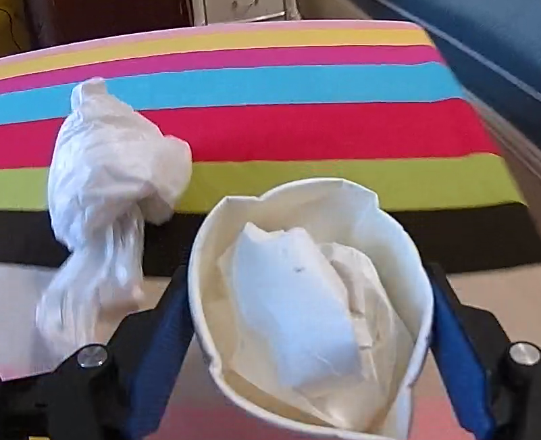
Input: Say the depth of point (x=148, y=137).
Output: Roughly 19.0 cm.
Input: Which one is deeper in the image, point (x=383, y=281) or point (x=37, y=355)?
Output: Point (x=37, y=355).
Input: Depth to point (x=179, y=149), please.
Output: Roughly 20.3 cm.
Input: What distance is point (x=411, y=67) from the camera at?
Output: Roughly 32.1 cm.
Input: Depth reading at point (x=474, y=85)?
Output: Roughly 83.4 cm.
